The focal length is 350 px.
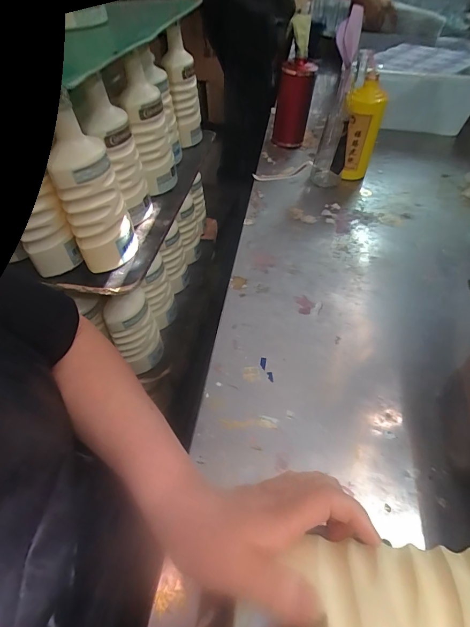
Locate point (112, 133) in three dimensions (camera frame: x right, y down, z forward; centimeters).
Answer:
(-17.8, -26.0, 50.8)

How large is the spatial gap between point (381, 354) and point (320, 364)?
9.4 centimetres

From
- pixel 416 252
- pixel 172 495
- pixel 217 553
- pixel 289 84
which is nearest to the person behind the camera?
pixel 217 553

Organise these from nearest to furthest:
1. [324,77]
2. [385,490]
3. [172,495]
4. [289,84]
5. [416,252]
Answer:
[172,495] → [385,490] → [416,252] → [289,84] → [324,77]

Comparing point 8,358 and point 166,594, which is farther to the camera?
point 166,594

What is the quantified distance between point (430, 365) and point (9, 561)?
0.50 meters

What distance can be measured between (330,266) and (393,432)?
0.978 feet

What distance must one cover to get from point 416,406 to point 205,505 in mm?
313

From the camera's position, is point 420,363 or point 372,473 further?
point 420,363

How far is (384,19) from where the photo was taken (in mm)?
704

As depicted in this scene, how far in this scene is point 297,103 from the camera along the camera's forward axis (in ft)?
2.54

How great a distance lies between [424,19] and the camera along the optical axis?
0.69m

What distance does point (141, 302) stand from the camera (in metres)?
0.66

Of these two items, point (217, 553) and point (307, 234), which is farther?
point (307, 234)

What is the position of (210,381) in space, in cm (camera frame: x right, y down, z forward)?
(-3.2, 8.7, 45.0)

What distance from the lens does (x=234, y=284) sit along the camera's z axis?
0.56 m

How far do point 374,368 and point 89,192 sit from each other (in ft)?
1.46

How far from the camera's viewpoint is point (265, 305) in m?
0.54

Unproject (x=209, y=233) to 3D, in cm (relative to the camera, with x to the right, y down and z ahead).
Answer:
(-7.6, -23.4, 102.6)

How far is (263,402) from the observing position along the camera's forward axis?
0.43 m

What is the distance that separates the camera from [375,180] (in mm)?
795

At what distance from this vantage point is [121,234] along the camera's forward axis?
21.04 inches

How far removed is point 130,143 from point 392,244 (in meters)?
0.49
